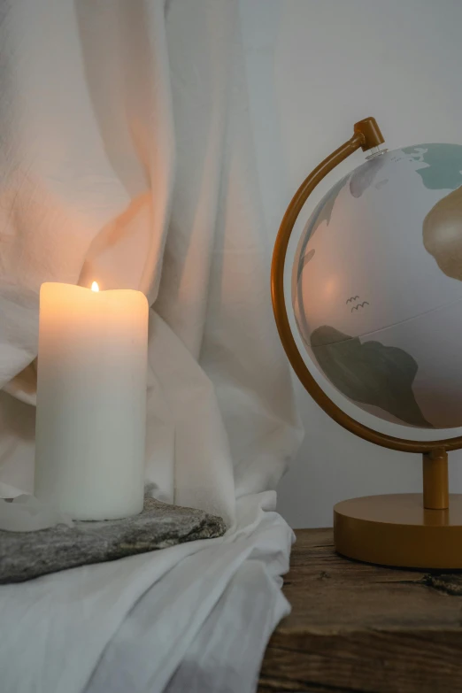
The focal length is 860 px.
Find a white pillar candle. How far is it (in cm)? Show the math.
Location: (91, 401)
Endpoints: (91, 289), (91, 518)
Apparent size = 518 − 289 = 229 px
Physical size ≈ 14.5 cm
Distance from the camera = focal length × physical size ÷ apparent size = 860 × 14.5 ÷ 229 = 54.5 cm
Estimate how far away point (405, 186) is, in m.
0.559
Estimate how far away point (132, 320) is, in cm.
56.1
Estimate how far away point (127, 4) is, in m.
0.699
